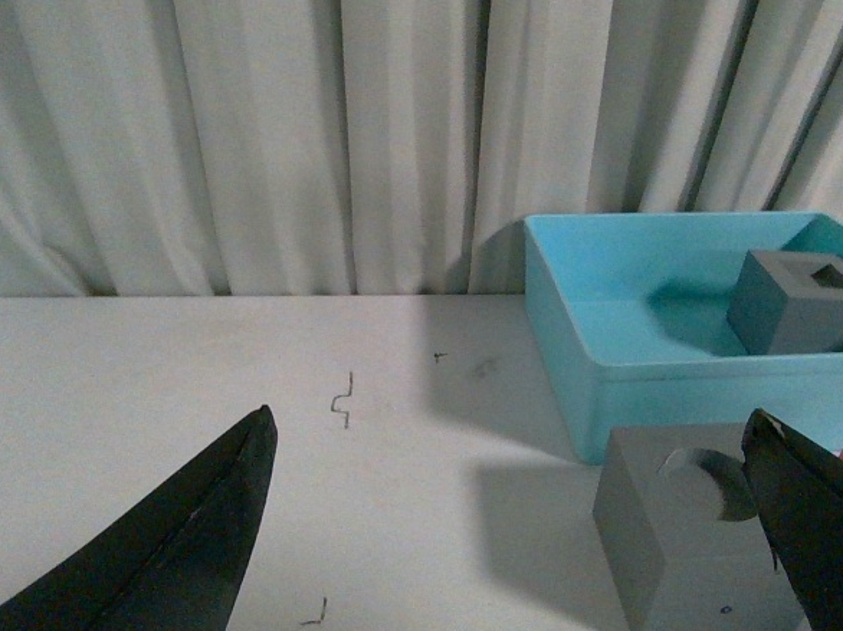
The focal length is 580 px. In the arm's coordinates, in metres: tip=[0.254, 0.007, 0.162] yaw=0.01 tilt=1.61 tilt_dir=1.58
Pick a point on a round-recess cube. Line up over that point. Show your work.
Round-recess cube: at (678, 531)
Where the gripper would land: below the picture
Gap right in the picture ≈ 0.113 m
Gap up in the picture ≈ 0.115 m
Picture right, in the arm's axes = (cos(yaw), sin(yaw)) = (cos(0.01), sin(0.01)) = (1.000, 0.010)
Picture up, in the arm's axes = (-sin(yaw), cos(yaw)) = (-0.010, 1.000)
Move = gap right * picture right + gap up * picture up = 0.113 * (1.000, 0.010) + 0.115 * (-0.010, 1.000) = (0.112, 0.116) m
Goal = tip + move = (0.254, 0.007) + (0.112, 0.116) = (0.366, 0.123) m
Length of the move = sqrt(0.112^2 + 0.116^2) = 0.161 m
Lined up already (within 0.02 m)? 0.161 >= 0.02, so no
